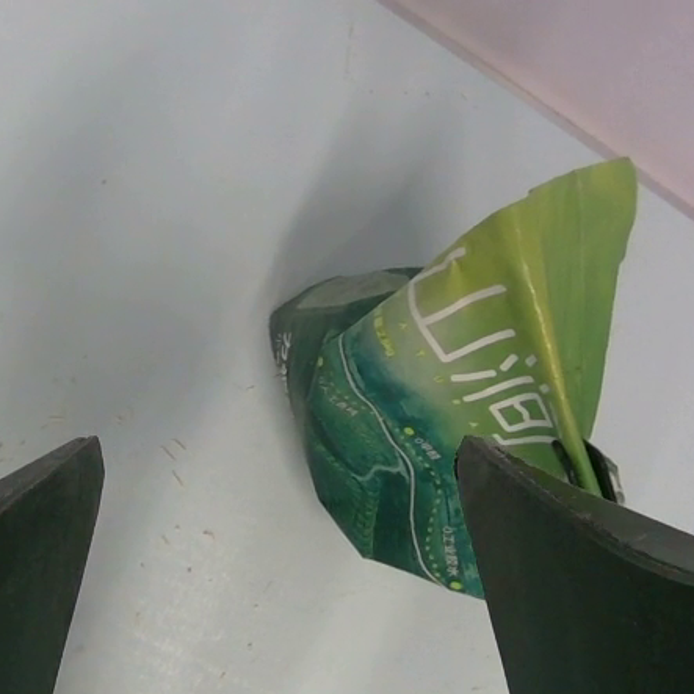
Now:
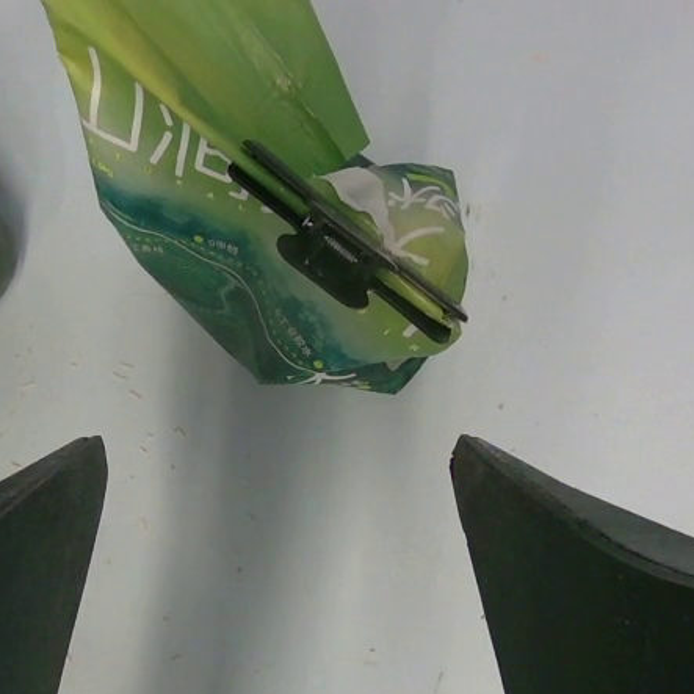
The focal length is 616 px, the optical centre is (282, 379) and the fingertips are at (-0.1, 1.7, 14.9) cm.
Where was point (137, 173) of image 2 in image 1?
[424, 373]
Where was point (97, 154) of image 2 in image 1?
[398, 338]
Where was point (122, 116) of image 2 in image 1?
[459, 336]
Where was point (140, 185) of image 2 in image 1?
[413, 379]
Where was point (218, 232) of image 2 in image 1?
[436, 440]
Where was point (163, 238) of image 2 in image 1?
[371, 410]
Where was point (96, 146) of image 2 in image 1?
[406, 334]
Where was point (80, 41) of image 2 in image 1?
[500, 278]
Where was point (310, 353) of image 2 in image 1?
[456, 574]
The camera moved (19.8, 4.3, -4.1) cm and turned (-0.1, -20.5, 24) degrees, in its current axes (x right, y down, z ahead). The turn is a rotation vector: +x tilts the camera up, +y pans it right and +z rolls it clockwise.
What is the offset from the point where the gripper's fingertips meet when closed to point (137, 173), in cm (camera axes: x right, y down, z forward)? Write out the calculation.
Match in image 1: (424, 373)
Lens distortion: small
With the camera's turn undone = (424, 373) rotated by (0.1, 20.5, -24) degrees = (663, 253)
Disparity in x = 663 - 137 = 526 px
Pixels from centre = 663 - 282 = 381 px
Depth = (focal length * move right - pixels from centre * move ahead) / disparity = (616 * 19.8 - 381 * (-4.1)) / 526 = (12196.8 - (-1562.1)) / 526 = 13758.9 / 526 = 26.2 cm
Right of the camera = (x - centre x) * depth / focal length = (137 - 282) * 26.2 / 616 = -6.2 cm
Down from the camera = (y - centre y) * depth / focal length = (173 - 379) * 26.2 / 616 = -8.8 cm
From the fingertips = (right, down, depth) - fingertips = (-6.2, -8.8, 26.2) - (-0.1, 1.7, 14.9) = (-6.1, -10.5, 11.3) cm
Is that point where the fingertips would close? no
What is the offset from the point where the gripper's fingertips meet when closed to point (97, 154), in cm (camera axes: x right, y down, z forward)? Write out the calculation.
Match in image 1: (398, 338)
Lens distortion: small
With the camera's turn undone = (398, 338) rotated by (0.1, 20.5, -24) degrees = (614, 231)
Disparity in x = 614 - 97 = 517 px
Pixels from centre = 614 - 282 = 332 px
Depth = (focal length * move right - pixels from centre * move ahead) / disparity = (616 * 19.8 - 332 * (-4.1)) / 517 = (12196.8 - (-1361.2)) / 517 = 13558 / 517 = 26.2 cm
Right of the camera = (x - centre x) * depth / focal length = (97 - 282) * 26.2 / 616 = -7.9 cm
Down from the camera = (y - centre y) * depth / focal length = (154 - 379) * 26.2 / 616 = -9.6 cm
From the fingertips = (right, down, depth) - fingertips = (-7.9, -9.6, 26.2) - (-0.1, 1.7, 14.9) = (-7.8, -11.3, 11.3) cm
Is that point where the fingertips would close? no
